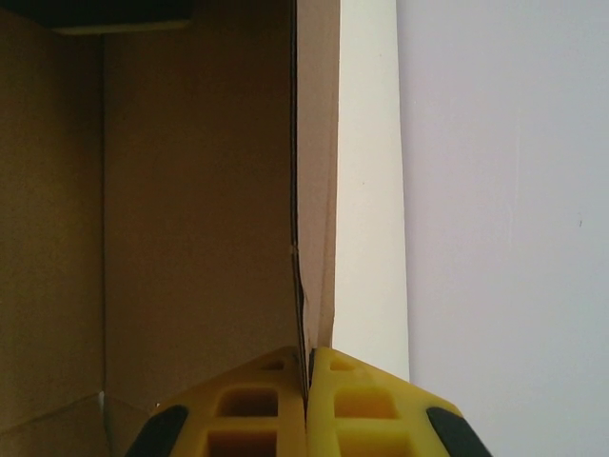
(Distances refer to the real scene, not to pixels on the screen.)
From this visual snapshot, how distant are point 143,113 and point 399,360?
41.8 cm

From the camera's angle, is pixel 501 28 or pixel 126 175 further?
pixel 501 28

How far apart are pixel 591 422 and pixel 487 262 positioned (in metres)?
0.193

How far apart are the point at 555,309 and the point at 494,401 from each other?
0.143 metres

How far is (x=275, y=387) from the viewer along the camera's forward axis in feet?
0.232

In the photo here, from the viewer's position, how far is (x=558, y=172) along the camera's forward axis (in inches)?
13.73

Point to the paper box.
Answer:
(190,209)

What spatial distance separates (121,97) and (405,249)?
379mm

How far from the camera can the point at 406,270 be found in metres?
0.468

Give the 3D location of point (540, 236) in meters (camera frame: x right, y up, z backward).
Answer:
(0.235, -0.009, -0.369)

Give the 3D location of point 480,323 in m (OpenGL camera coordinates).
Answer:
(0.201, -0.110, -0.427)

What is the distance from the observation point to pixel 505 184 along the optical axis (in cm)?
37.7

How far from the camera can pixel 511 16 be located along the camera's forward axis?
0.344 metres

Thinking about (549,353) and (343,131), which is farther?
(549,353)

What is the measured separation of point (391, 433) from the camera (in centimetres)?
5.8

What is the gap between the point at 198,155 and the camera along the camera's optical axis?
0.138 metres

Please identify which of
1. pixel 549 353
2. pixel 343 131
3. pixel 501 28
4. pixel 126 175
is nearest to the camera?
pixel 126 175

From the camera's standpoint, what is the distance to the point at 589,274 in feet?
1.156
